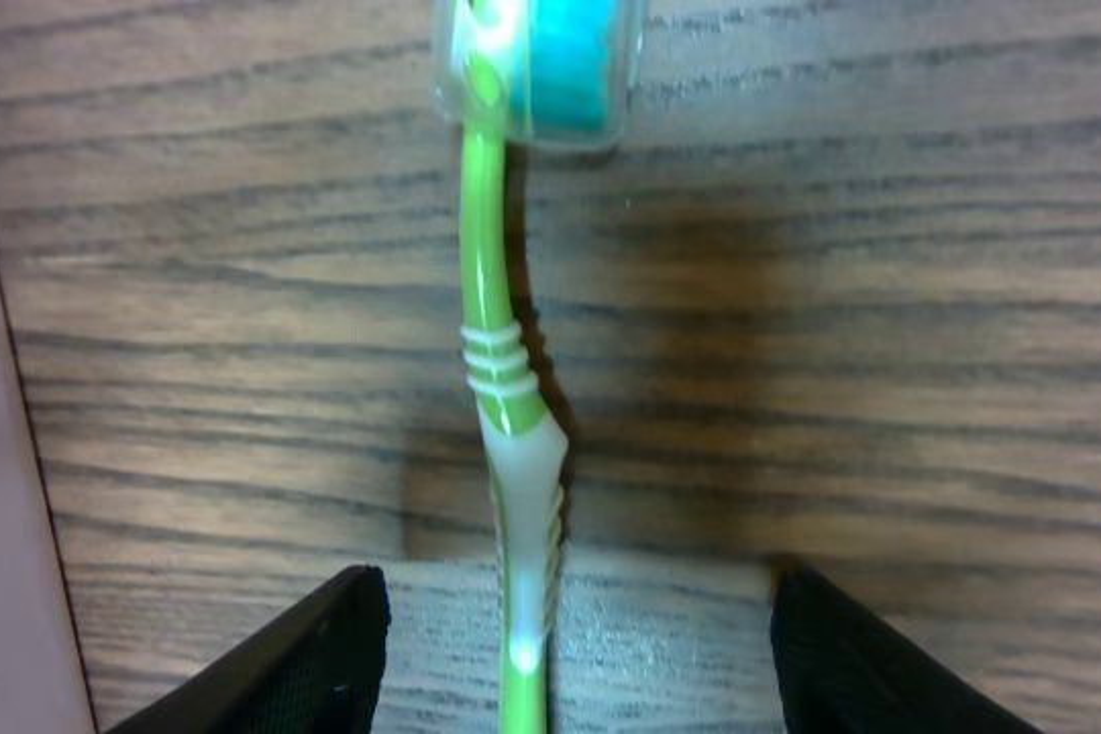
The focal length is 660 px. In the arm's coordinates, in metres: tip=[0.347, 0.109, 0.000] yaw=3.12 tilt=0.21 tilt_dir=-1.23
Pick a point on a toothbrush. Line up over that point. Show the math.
Toothbrush: pixel (531, 54)
Spot straight below the gripper: (572, 571)
Error right in the picture ≈ -0.004 m
Error up in the picture ≈ 0.073 m
Picture right, in the arm's axes = (cos(yaw), sin(yaw)) = (cos(3.12), sin(3.12)) = (-1.000, 0.022)
Picture up, in the arm's axes = (-sin(yaw), cos(yaw)) = (-0.022, -1.000)
Move = error right × picture right + error up × picture up = -0.004 × (-1.000, 0.022) + 0.073 × (-0.022, -1.000) = (0.002, -0.073) m
Goal = tip + move = (0.347, 0.109) + (0.002, -0.073) = (0.349, 0.036) m
Distance to move = √(0.002² + (-0.073)²) = 0.073 m
Lined up to begin with (within 0.02 m)? 0.073 ≥ 0.02, so no
